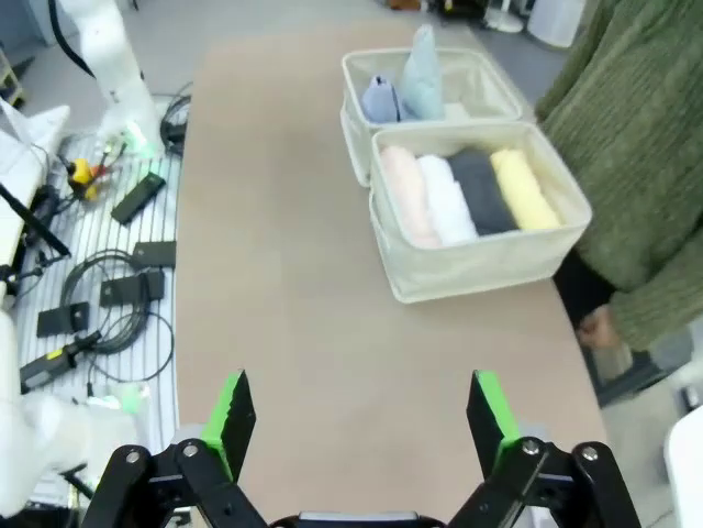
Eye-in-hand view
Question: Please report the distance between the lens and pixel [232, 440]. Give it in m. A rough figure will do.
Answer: Pixel [232, 440] sits about 0.11 metres away.

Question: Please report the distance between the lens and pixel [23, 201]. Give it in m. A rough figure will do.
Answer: Pixel [23, 201] sits about 0.77 metres away.

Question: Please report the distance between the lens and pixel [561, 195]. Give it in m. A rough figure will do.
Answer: Pixel [561, 195] sits about 0.54 metres away.

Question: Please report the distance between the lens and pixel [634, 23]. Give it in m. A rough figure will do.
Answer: Pixel [634, 23] sits about 0.39 metres away.

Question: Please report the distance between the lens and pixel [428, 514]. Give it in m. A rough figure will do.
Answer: Pixel [428, 514] sits about 0.44 metres away.

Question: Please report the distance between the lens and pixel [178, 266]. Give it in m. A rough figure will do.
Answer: Pixel [178, 266] sits about 0.60 metres away.

